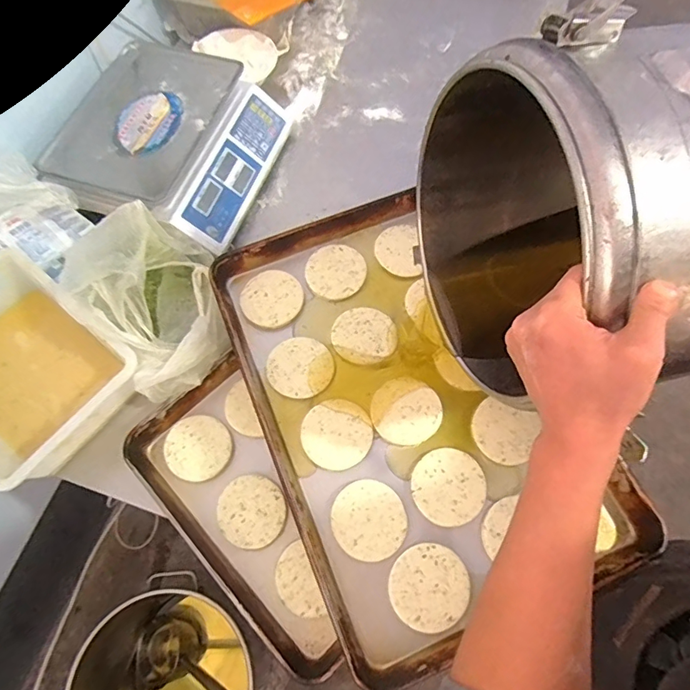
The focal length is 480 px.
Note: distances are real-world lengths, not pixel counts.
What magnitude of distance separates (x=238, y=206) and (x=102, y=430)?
42.2 cm

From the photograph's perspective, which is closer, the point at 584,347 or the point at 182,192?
the point at 584,347

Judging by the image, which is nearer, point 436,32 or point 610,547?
point 610,547

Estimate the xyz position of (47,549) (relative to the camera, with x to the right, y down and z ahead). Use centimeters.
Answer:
(-74.4, 51.2, 119.7)

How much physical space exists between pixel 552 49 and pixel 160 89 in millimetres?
725

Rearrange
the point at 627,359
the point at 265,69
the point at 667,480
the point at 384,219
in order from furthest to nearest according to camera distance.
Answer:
the point at 667,480
the point at 265,69
the point at 384,219
the point at 627,359

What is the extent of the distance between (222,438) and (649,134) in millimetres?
601

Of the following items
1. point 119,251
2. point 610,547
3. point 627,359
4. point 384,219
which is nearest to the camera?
point 627,359

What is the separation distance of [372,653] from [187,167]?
0.75 meters

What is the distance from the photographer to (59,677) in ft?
4.11

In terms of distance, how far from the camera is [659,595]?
453 mm

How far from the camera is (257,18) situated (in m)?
0.93

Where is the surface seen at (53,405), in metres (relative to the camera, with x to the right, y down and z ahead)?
(-0.432, 0.089, 0.709)

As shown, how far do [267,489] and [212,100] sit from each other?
0.66m

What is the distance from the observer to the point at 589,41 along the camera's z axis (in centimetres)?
34.7

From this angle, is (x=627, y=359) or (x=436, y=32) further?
(x=436, y=32)

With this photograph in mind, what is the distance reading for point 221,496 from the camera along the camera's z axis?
2.157 ft

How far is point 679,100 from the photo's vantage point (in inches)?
12.56

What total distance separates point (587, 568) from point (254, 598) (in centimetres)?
43.7

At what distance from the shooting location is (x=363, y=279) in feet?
2.42

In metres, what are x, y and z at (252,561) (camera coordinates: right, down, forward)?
(-0.125, 0.293, 0.649)

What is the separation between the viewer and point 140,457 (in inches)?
26.02

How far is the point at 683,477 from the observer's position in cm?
142.5
